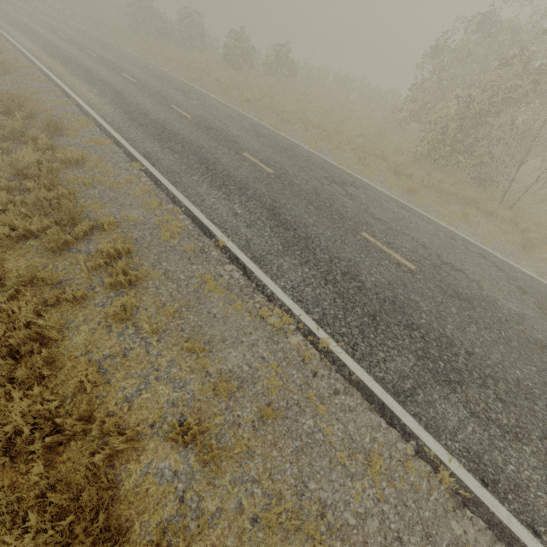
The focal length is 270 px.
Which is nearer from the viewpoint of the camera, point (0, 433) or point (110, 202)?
point (0, 433)

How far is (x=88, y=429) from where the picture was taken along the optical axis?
381 cm

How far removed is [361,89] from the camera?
2428cm

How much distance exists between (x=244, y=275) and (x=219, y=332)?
1617 millimetres

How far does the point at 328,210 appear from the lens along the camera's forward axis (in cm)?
870

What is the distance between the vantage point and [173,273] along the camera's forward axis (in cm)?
608

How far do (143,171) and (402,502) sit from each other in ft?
33.6

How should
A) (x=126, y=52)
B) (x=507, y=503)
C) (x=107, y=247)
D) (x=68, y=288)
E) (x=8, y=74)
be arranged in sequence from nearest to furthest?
(x=507, y=503) < (x=68, y=288) < (x=107, y=247) < (x=8, y=74) < (x=126, y=52)

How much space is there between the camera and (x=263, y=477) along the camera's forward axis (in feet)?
12.3

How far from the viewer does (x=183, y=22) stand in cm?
2533

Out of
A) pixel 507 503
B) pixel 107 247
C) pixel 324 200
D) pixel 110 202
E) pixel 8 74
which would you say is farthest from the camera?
pixel 8 74

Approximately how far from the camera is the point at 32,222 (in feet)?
20.1

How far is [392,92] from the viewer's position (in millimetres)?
22016

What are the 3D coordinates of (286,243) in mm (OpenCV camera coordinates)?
(349, -798, 7195)

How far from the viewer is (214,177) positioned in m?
9.05

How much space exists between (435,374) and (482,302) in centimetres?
297

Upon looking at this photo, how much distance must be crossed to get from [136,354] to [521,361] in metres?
7.52

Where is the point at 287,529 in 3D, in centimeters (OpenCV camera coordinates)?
(18, 318, 340)

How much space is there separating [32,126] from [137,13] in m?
27.6

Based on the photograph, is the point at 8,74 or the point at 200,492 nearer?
the point at 200,492

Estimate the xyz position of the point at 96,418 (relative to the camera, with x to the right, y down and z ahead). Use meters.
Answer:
(-2.57, 2.10, 3.97)

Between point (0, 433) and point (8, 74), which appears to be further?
point (8, 74)

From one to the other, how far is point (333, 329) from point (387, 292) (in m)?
1.87
